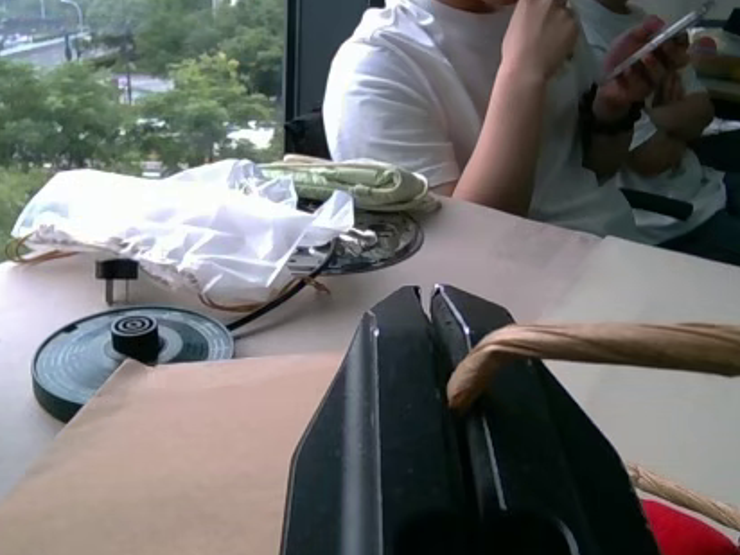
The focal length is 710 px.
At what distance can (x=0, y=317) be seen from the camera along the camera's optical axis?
47.7 centimetres

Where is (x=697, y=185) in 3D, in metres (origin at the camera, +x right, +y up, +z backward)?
(0.486, 0.135, -1.045)

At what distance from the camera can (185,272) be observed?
18.67 inches

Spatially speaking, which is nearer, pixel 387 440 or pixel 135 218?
pixel 387 440

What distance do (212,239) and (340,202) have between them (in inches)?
4.48

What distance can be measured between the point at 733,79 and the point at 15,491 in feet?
4.806

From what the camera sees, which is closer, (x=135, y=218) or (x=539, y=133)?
(x=135, y=218)

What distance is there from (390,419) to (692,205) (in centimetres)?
105.4

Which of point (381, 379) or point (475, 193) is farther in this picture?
point (475, 193)

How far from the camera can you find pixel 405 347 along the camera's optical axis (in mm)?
74

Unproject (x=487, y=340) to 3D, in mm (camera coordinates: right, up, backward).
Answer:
(11, -6, -69)

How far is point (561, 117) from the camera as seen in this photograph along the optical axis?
2.978ft

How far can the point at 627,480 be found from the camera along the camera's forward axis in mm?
62

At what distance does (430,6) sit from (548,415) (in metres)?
0.866

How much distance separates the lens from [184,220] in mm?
529

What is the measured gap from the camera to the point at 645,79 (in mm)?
873

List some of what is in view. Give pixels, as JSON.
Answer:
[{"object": "cord handle", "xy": [692, 354]}]

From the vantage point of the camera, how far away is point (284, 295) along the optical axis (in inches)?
19.51
